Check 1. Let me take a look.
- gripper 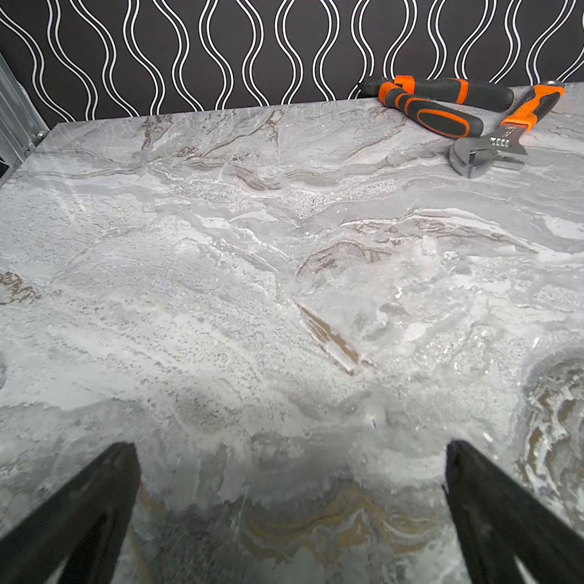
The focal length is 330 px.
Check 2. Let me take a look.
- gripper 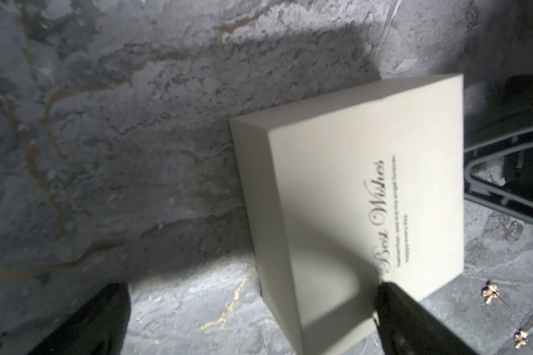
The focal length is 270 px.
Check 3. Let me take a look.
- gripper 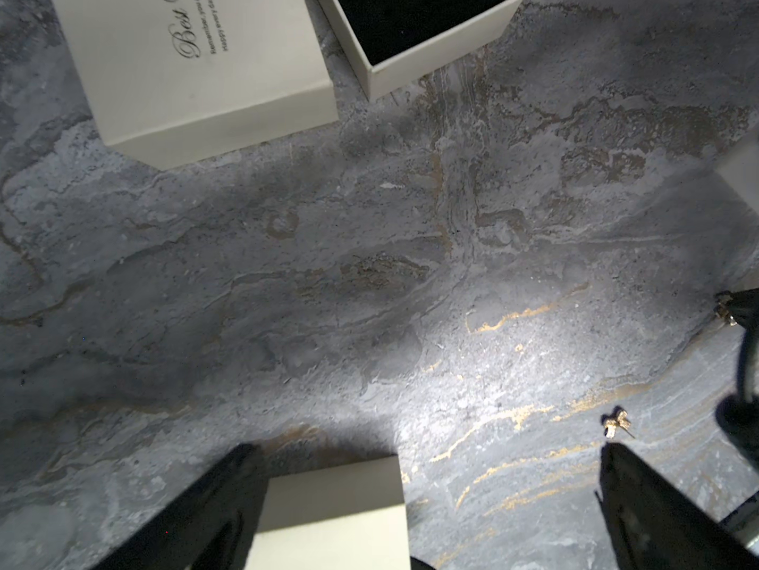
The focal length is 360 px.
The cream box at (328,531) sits 71 millimeters from the gripper's fingertips.
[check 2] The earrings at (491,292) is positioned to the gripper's right.
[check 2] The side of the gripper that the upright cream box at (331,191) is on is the right.
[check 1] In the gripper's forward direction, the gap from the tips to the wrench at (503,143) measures 241 millimeters.
